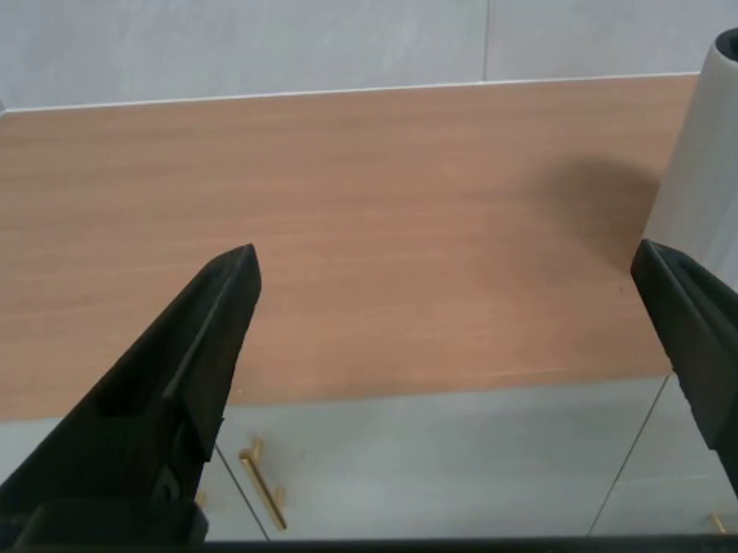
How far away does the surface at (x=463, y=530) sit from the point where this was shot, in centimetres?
60.3 cm

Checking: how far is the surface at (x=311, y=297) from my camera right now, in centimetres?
45.9 cm

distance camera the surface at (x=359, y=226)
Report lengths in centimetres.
53.9 cm

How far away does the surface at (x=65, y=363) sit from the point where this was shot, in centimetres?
42.4 cm

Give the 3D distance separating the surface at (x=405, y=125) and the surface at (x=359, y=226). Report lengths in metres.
0.267 m

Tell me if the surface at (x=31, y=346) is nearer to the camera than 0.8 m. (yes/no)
yes

